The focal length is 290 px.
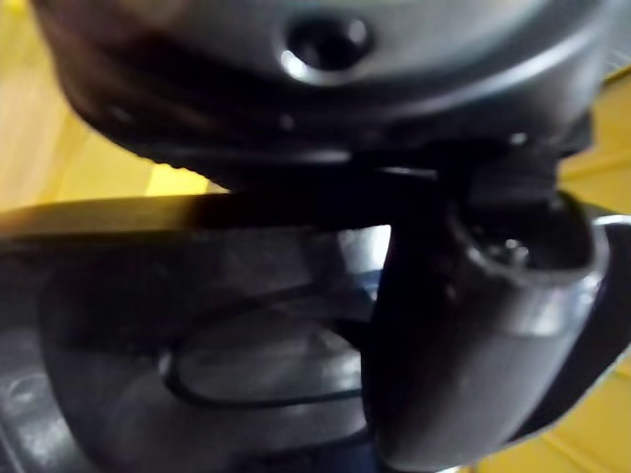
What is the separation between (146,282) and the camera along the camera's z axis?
0.080 meters

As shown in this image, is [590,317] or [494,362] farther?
[590,317]

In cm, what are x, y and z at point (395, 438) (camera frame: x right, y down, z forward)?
(1.6, 4.5, 7.1)

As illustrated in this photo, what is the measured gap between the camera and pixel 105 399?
0.096 metres

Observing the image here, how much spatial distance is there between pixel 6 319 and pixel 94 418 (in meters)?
0.043

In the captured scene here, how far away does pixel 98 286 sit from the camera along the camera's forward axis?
0.257 ft

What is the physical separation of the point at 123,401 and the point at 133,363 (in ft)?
0.054

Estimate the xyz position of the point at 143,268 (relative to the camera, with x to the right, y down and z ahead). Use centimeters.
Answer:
(-4.9, 0.4, 7.7)

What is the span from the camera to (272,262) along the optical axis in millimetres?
80

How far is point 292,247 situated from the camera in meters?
0.078

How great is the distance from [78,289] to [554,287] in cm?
10.6

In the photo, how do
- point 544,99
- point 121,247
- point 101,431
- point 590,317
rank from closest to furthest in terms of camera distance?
point 544,99, point 121,247, point 101,431, point 590,317

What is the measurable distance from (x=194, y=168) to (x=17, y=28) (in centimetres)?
15.3

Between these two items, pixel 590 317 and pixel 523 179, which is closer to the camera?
pixel 523 179

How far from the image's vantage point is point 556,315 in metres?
0.045

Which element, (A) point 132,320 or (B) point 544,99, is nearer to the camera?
(B) point 544,99

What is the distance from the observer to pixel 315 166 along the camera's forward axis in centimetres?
5.8

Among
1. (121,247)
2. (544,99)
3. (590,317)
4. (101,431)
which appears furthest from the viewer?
(590,317)

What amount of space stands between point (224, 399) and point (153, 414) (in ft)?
0.080

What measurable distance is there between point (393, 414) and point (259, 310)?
0.151 feet

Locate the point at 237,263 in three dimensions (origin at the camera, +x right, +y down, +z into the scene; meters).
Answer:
(-0.025, 0.003, 0.079)

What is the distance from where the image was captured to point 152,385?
0.317 ft

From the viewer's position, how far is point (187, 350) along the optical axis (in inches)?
3.65
